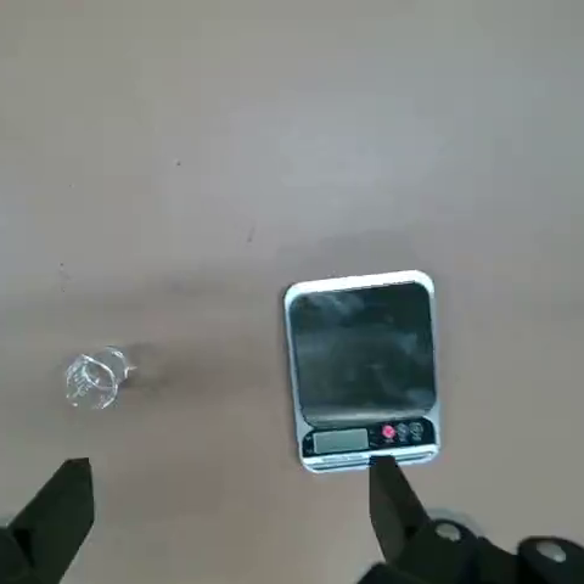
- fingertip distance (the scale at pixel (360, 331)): 33cm
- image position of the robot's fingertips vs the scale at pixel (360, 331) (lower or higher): lower
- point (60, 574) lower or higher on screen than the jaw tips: lower
